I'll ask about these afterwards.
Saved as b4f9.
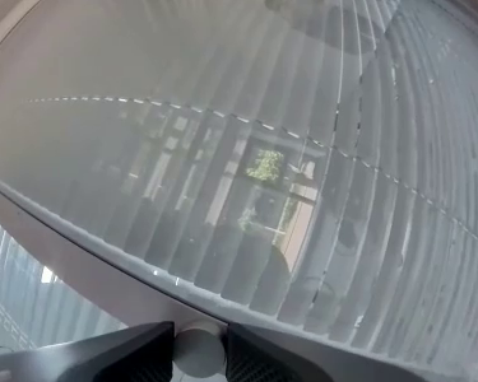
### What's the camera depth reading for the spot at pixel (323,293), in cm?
10.9 centimeters

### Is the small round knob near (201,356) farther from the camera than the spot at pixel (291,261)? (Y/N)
N

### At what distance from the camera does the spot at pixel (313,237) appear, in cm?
11.3 centimeters

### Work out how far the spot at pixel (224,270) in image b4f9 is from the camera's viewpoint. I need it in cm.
11.6 centimeters

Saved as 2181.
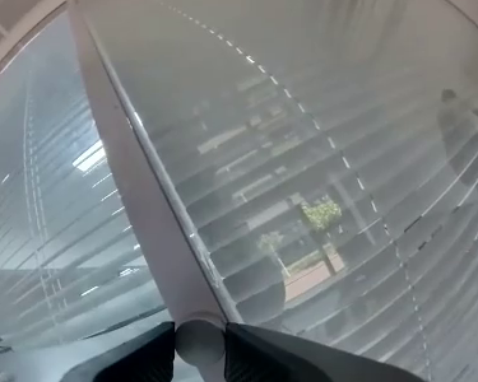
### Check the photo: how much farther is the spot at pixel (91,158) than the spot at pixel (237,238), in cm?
3.9 centimeters

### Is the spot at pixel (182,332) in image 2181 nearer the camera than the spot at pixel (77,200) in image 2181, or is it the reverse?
the spot at pixel (182,332) in image 2181

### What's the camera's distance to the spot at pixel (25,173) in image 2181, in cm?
16.8 centimeters

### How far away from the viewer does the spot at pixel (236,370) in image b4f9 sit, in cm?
6.9 centimeters

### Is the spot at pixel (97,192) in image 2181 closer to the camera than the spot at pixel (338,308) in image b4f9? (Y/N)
N

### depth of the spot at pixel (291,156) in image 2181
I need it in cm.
15.6 centimeters

